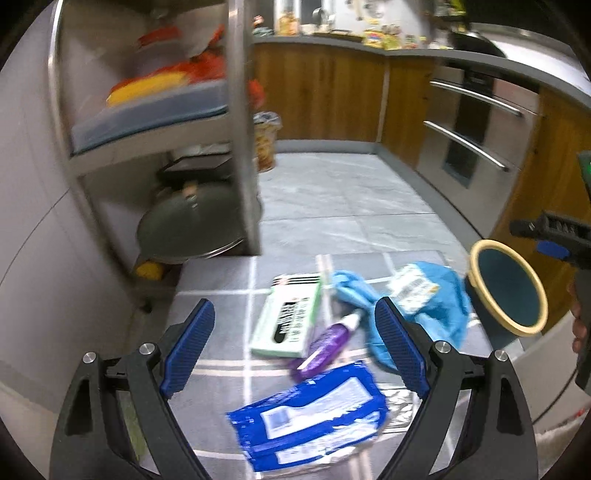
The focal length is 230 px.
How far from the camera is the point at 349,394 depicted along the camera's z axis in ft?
0.656

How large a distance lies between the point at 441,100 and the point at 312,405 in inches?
46.45

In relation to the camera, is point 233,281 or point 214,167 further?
point 214,167

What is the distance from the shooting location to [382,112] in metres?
1.281

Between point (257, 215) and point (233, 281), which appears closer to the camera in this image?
point (233, 281)

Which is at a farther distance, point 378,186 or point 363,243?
point 378,186

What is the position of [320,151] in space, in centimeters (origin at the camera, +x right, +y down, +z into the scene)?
(18.3, -61.8, 145.5)

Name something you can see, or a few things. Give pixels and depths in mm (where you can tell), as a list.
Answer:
- steel shelf rack (240, 129): 287 mm
- crumpled light-blue bag (436, 307): 262 mm
- small purple bottle (329, 343): 256 mm
- green-and-white carton (288, 321): 274 mm
- grey checked mat (218, 307)
- blue-and-white packet (314, 417): 179 mm

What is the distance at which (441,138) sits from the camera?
0.808 meters

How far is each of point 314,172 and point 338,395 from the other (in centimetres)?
116.3

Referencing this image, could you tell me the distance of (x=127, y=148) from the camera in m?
0.258

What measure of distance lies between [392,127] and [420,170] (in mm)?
396

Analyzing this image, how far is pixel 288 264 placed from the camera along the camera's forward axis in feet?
1.285

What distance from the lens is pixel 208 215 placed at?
1.650 ft

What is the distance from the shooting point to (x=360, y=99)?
3.997 ft

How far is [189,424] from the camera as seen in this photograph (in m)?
0.185

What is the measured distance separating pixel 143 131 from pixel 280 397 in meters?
0.400

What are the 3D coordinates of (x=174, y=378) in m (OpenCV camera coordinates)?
(-0.042, 0.048, 0.061)
